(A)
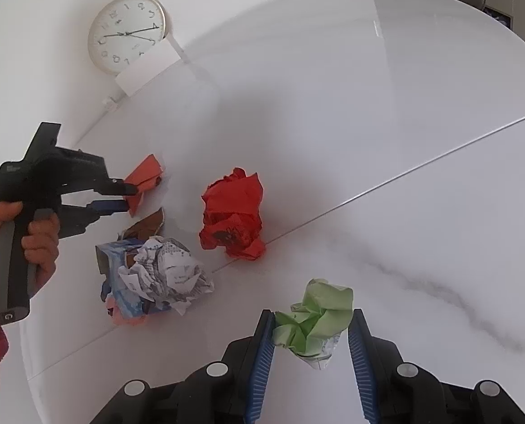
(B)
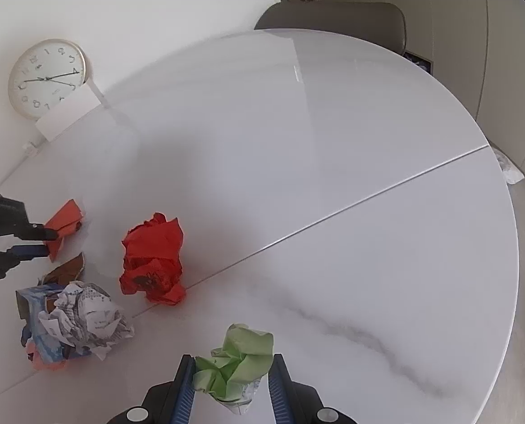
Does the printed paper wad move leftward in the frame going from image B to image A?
no
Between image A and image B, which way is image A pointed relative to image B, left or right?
left
